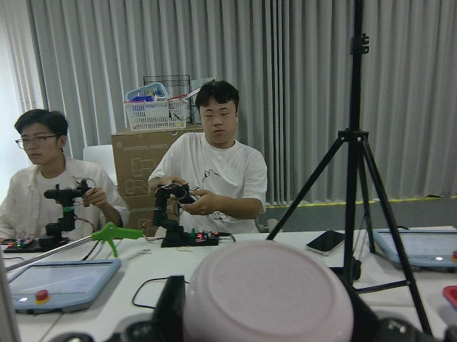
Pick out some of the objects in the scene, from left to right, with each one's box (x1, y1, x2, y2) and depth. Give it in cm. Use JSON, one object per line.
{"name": "blue tablet device", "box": [9, 259, 121, 314], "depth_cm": 87.3}
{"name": "eyeglasses", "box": [15, 135, 57, 149], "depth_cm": 140.2}
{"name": "red plastic object", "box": [35, 289, 49, 301], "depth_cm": 80.5}
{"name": "cardboard box", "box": [111, 125, 202, 197], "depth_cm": 252.6}
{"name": "white plastic basket", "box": [124, 100, 190, 131], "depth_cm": 261.9}
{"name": "blue plastic basket", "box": [125, 82, 170, 101], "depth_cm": 274.3}
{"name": "black tripod", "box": [267, 0, 432, 335], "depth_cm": 70.3}
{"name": "black smartphone", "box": [306, 230, 344, 256], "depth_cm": 108.5}
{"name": "blue tablet device", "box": [373, 229, 457, 272], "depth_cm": 96.7}

